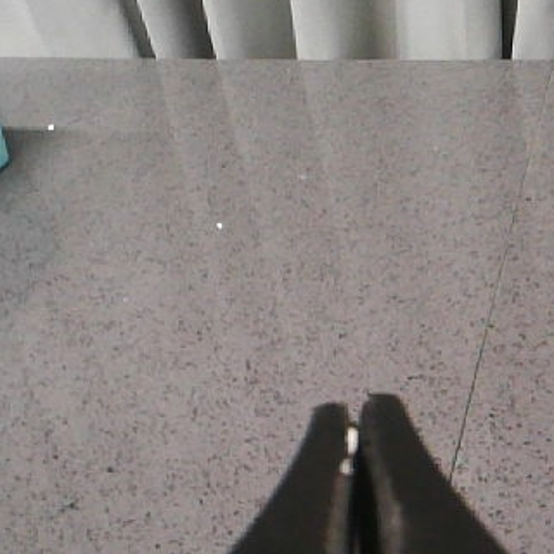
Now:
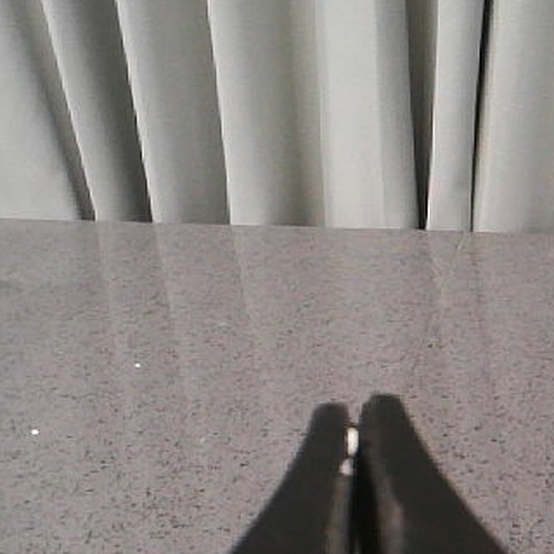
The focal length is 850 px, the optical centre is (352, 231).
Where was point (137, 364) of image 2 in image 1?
[219, 224]
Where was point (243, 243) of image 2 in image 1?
[314, 81]
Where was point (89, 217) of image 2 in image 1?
[148, 54]
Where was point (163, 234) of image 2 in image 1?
[229, 72]
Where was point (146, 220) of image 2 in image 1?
[208, 56]
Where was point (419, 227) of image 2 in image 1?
[505, 56]
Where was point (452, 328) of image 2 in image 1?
[551, 176]
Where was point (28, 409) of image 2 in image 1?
[116, 275]
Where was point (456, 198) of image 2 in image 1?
[546, 22]
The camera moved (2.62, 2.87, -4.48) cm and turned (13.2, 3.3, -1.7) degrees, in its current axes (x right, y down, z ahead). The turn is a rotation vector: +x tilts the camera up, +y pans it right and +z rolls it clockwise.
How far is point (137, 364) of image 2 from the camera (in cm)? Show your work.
In image 1: (219, 224)
Lens distortion: small
Without the rotation = (219, 224) rotated by (-13.2, -3.3, 1.7) degrees = (161, 419)
Parallax in y = 419 − 364 = 55 px
Pixels from centre = 419 − 231 = 188 px
Depth = (focal length × move down − pixels from centre × move ahead) / parallax = (850 × 2.87 − 188 × (-4.48)) / 55 = (2439.5 − (-842.24)) / 55 = 3281.74 / 55 = 59.7 cm
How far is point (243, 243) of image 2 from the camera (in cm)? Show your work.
In image 1: (314, 81)
Lens distortion: small
Without the rotation = (314, 81) rotated by (-13.2, -3.3, 1.7) degrees = (267, 276)
Parallax in y = 276 − 243 = 33 px
Pixels from centre = 276 − 231 = 45 px
Depth = (focal length × move down − pixels from centre × move ahead) / parallax = (850 × 2.87 − 45 × (-4.48)) / 33 = (2439.5 − (-201.6)) / 33 = 2641.1 / 33 = 80.0 cm
